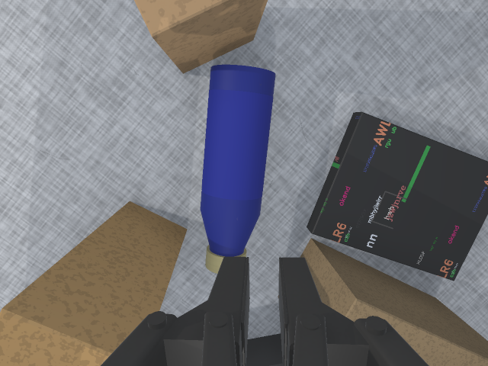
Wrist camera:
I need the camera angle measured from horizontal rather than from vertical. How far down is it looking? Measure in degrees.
Approx. 78°.
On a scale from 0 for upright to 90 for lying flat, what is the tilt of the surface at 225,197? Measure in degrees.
Approx. 77°.
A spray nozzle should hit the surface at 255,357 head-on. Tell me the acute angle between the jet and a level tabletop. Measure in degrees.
Approx. 0°.
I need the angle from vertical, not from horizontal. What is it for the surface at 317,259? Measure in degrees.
Approx. 0°.
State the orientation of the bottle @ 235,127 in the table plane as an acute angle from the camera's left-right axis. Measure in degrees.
Approx. 84°.
